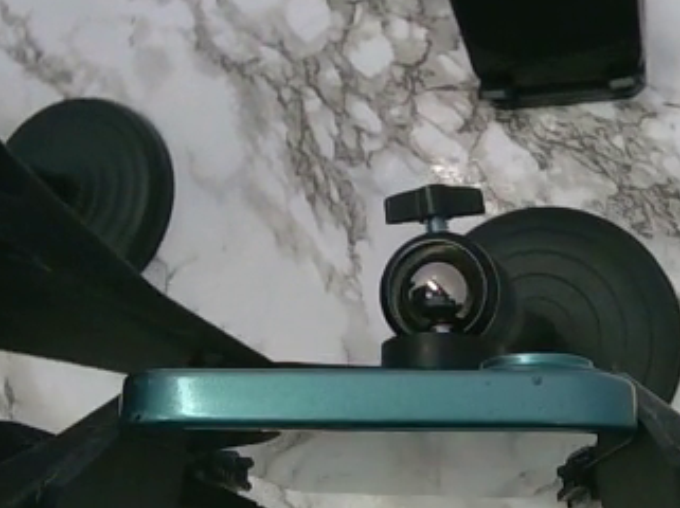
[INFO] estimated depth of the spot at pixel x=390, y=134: 39.5 cm
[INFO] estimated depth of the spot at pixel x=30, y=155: 46.1 cm
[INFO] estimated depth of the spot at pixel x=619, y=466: 12.2 cm
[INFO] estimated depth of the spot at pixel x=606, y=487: 13.1 cm
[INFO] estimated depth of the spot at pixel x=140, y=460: 12.5 cm
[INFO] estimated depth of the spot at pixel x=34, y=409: 44.4 cm
